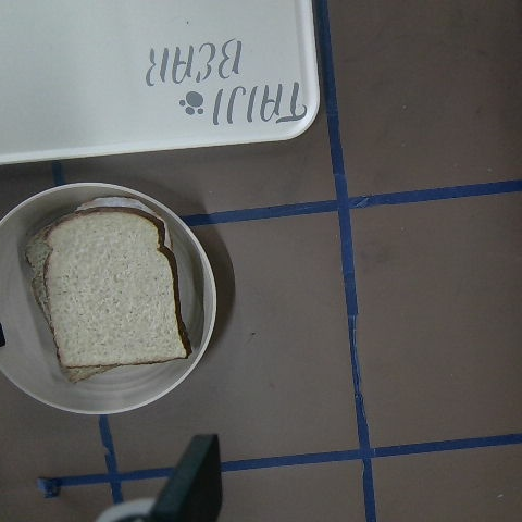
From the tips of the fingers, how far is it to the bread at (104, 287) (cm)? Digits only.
33.8
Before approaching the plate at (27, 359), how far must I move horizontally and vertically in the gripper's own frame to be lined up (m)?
left 0.289 / down 0.064
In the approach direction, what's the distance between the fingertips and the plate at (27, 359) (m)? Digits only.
0.289
